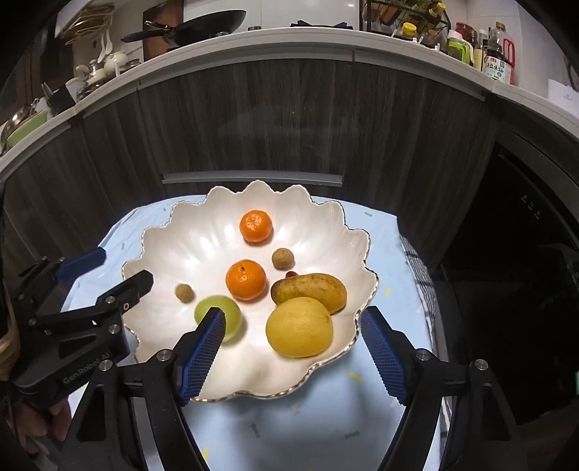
[request] Say the depth of the spot at pixel [313, 257]. Report lengths in m. Leave out the unit.
[reply] 0.285
[request] Do you think the spot at pixel [362, 165] or the spot at pixel [352, 69] is closer to the camera?
[reply] spot at pixel [352, 69]
[request] If I'm looking through this camera, how far away is the spot at pixel [301, 406] (m)? Leave out the unit.
[reply] 0.175
[request] Between the spot at pixel [362, 165] and the spot at pixel [301, 406], how far is it (m)? Leave out the unit.
[reply] 0.543
